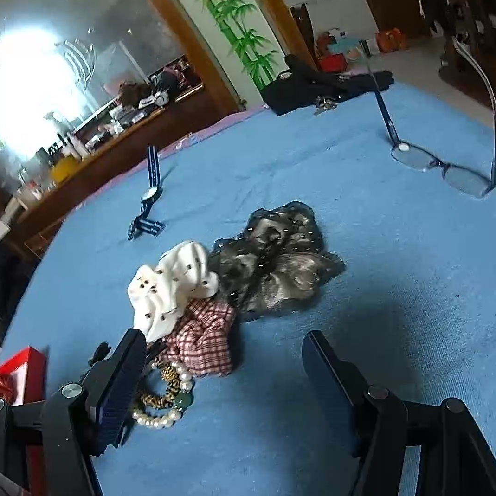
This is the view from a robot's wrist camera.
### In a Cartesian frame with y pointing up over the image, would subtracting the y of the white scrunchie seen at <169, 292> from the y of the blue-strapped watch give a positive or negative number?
Positive

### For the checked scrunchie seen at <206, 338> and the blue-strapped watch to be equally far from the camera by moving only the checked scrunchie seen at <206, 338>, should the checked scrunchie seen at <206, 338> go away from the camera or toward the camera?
Away from the camera

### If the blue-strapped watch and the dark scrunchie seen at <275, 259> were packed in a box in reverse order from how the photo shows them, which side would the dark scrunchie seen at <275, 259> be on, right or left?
Left

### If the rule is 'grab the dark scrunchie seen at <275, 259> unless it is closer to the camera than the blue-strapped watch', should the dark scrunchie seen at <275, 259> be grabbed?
No

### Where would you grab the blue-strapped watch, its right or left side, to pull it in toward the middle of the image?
Right

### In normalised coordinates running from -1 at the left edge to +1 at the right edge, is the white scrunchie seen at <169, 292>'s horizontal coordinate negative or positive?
Negative

